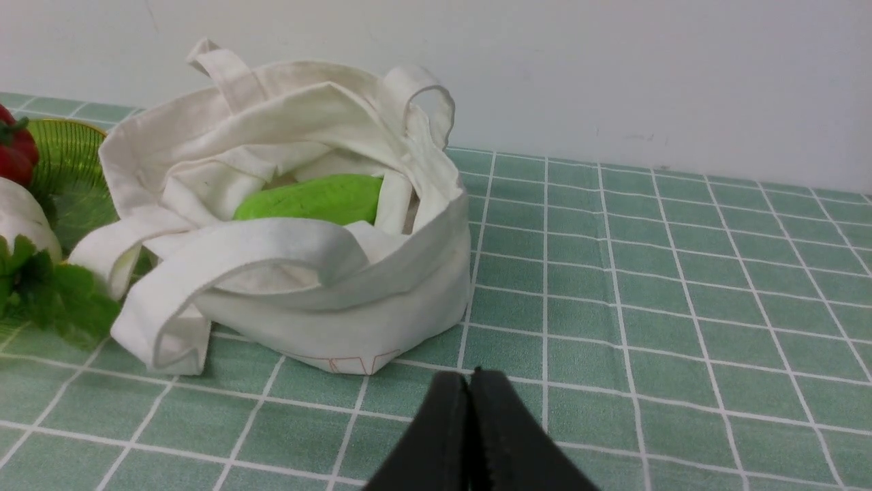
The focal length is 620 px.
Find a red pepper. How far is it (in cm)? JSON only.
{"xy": [19, 154], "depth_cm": 40.5}
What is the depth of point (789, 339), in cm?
42.3
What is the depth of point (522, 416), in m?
0.087
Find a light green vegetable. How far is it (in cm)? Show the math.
Pixel: (334, 198)
Endpoints: (252, 194), (378, 201)
Apparent size = √((378 − 252)² + (201 − 194)²) = 126 px
True size ≈ 8.5 cm
Distance = focal length × true size / apparent size = 620 × 8.5 / 126 = 41.8 cm
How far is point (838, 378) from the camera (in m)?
0.398
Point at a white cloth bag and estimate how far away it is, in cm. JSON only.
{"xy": [334, 292], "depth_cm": 29.1}
